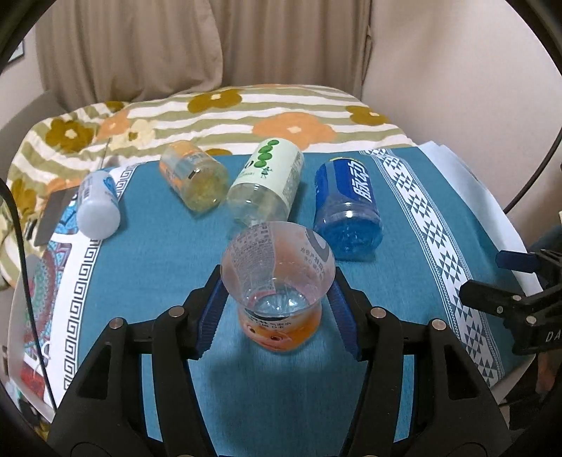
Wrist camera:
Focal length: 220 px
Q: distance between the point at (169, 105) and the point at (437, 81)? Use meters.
1.236 m
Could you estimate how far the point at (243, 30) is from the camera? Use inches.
35.2 in
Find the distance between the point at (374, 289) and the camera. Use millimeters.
185 mm
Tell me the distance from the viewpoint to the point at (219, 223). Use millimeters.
231 mm
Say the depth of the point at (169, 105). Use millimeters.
854 mm
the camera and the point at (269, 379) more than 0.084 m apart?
yes
